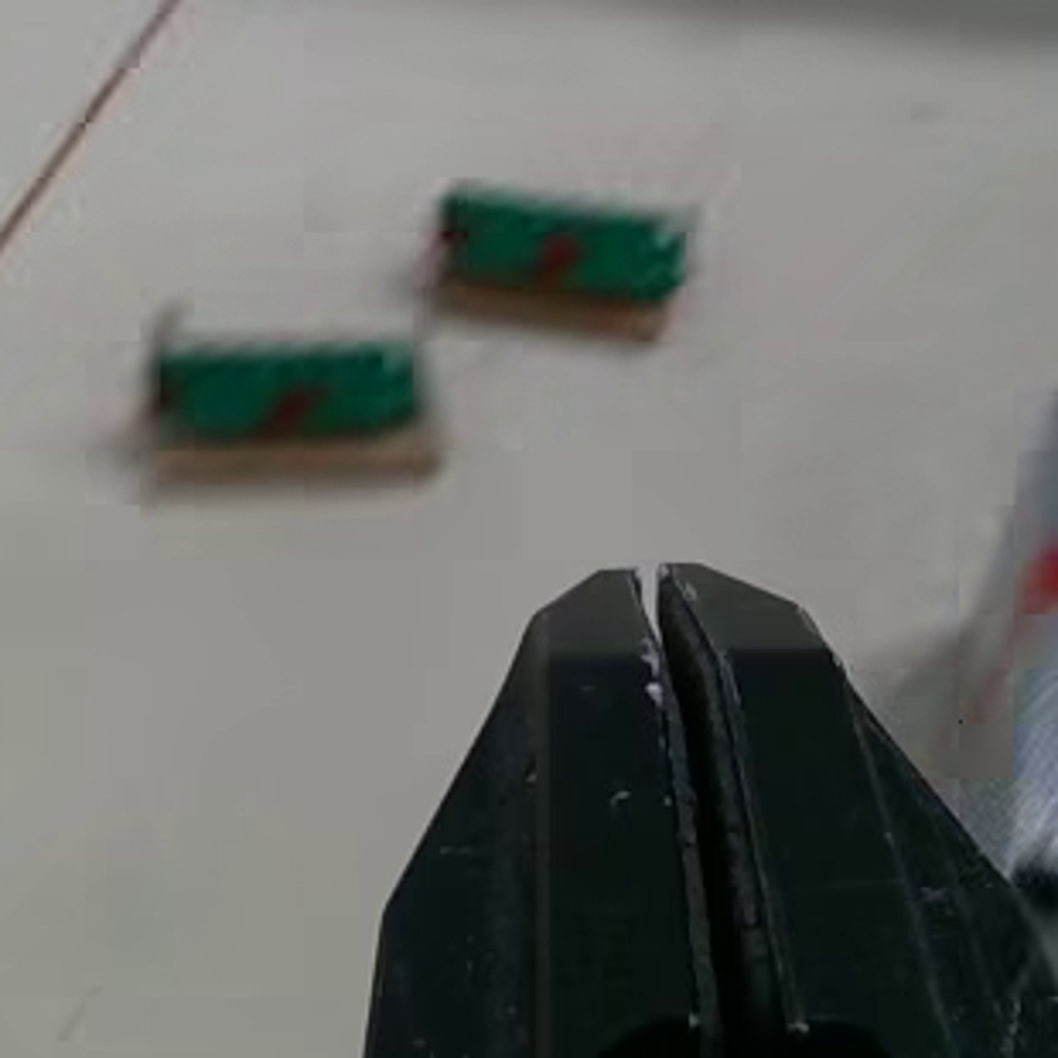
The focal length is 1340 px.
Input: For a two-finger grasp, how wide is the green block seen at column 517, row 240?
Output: Something like 1.8 cm.
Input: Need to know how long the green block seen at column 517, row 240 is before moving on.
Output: around 4.5 cm
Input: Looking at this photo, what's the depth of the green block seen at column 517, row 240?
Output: 24.7 cm, roughly.
